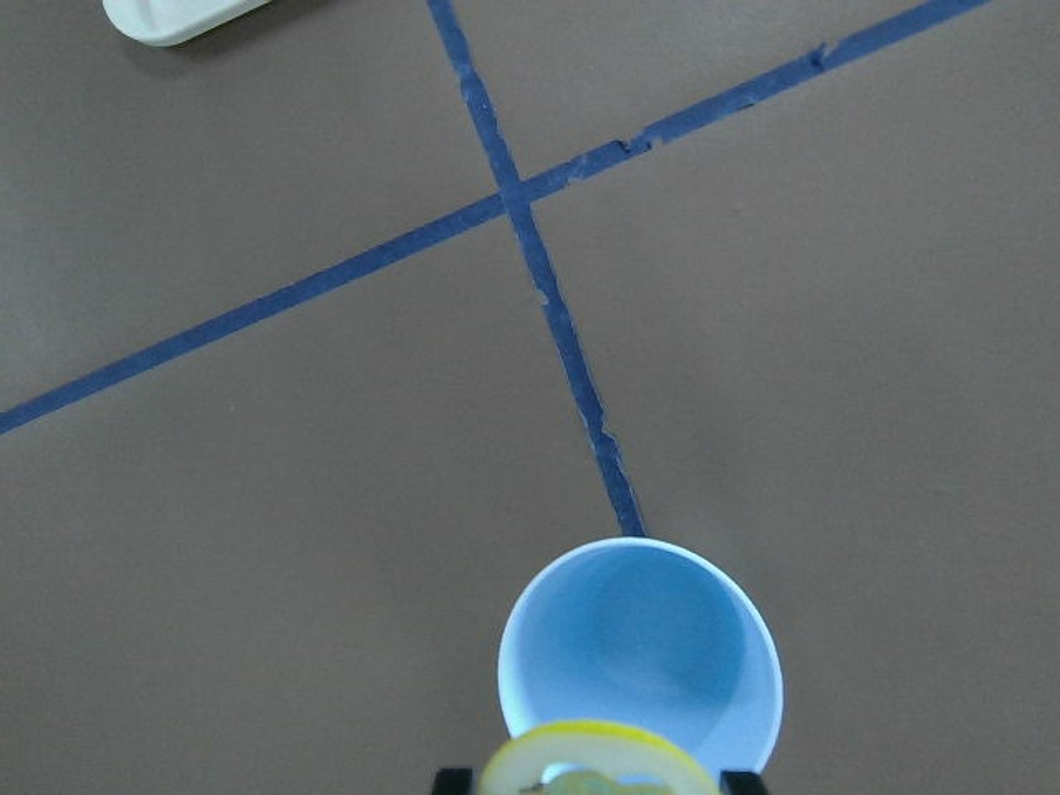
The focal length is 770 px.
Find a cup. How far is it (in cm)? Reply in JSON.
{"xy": [641, 651], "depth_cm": 28.4}
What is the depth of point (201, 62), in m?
0.357
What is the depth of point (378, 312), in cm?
32.5
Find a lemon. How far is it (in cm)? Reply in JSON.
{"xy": [595, 754], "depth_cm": 14.7}
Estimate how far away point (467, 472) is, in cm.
31.1
